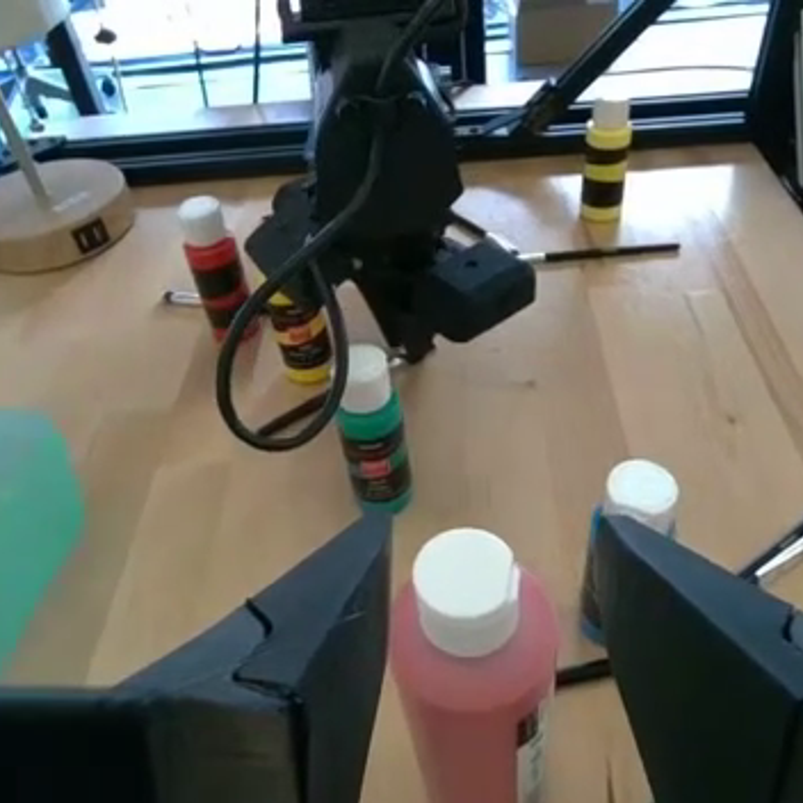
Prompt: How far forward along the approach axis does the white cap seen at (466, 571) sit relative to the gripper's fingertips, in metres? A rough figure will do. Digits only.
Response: 0.07

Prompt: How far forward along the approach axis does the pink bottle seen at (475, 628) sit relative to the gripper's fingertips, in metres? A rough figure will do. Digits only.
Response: 0.06

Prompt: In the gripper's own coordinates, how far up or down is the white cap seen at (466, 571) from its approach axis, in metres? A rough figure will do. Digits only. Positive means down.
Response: 0.05

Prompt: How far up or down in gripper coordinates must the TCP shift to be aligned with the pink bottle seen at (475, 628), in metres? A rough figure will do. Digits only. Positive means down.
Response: 0.06

